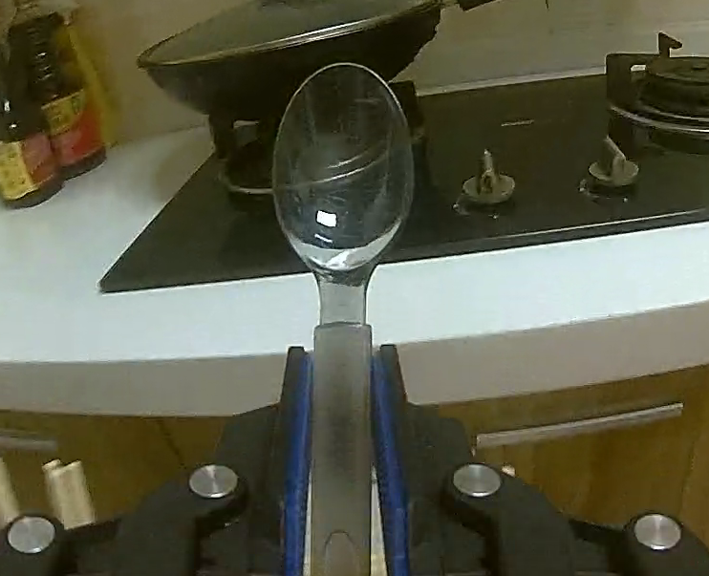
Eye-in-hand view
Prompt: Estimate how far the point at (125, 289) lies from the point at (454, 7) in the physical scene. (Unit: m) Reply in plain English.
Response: Straight line: 0.613 meters.

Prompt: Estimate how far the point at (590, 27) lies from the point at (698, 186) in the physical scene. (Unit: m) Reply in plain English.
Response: Straight line: 0.480 meters.

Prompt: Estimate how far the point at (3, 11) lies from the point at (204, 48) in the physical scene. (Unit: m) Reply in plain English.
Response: Straight line: 0.612 meters.

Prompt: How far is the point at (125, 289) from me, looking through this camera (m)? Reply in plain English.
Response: Approximately 0.446 meters.

